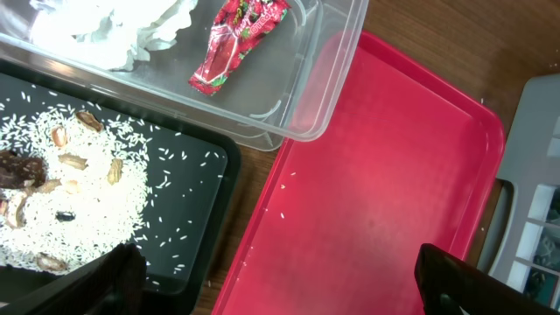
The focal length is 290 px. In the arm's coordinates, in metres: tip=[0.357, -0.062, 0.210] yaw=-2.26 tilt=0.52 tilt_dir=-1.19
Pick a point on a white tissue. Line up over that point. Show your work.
White tissue: pixel (100, 31)
Where the gripper would land: (226, 188)
Error right in the picture ~ -0.115 m
Error up in the picture ~ 0.145 m
Picture right, in the arm's axes = (cos(yaw), sin(yaw)) = (cos(-2.26), sin(-2.26)) = (-0.636, -0.772)
Picture up, in the arm's axes = (-sin(yaw), cos(yaw)) = (0.772, -0.636)
Move = error right * picture right + error up * picture up = -0.115 * (-0.636, -0.772) + 0.145 * (0.772, -0.636) = (0.185, -0.003) m
Target = tip + move = (0.357, -0.062) + (0.185, -0.003) = (0.542, -0.065) m
Length of the move = sqrt(0.185**2 + (-0.003)**2) = 0.185 m
Already lined up (within 0.02 m)? 0.185 >= 0.02, so no
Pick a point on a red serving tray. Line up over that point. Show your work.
Red serving tray: pixel (378, 189)
Where the gripper would land: (226, 188)
Error right in the picture ~ 0.188 m
Error up in the picture ~ -0.006 m
Picture right, in the arm's axes = (cos(yaw), sin(yaw)) = (cos(-2.26), sin(-2.26)) = (-0.636, -0.772)
Picture up, in the arm's axes = (-sin(yaw), cos(yaw)) = (0.772, -0.636)
Move = error right * picture right + error up * picture up = 0.188 * (-0.636, -0.772) + (-0.006) * (0.772, -0.636) = (-0.124, -0.141) m
Target = tip + move = (0.357, -0.062) + (-0.124, -0.141) = (0.233, -0.203) m
Length of the move = sqrt((-0.124)**2 + (-0.141)**2) = 0.188 m
Already lined up (within 0.02 m)? 0.188 >= 0.02, so no
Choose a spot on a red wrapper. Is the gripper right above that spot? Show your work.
Red wrapper: pixel (248, 17)
Where the gripper would land: (226, 188)
Error right in the picture ~ 0.019 m
Error up in the picture ~ 0.176 m
Picture right, in the arm's axes = (cos(yaw), sin(yaw)) = (cos(-2.26), sin(-2.26)) = (-0.636, -0.772)
Picture up, in the arm's axes = (-sin(yaw), cos(yaw)) = (0.772, -0.636)
Move = error right * picture right + error up * picture up = 0.019 * (-0.636, -0.772) + 0.176 * (0.772, -0.636) = (0.124, -0.127) m
Target = tip + move = (0.357, -0.062) + (0.124, -0.127) = (0.481, -0.189) m
Length of the move = sqrt(0.124**2 + (-0.127)**2) = 0.177 m
Lined up (within 0.02 m)? 0.177 >= 0.02, so no
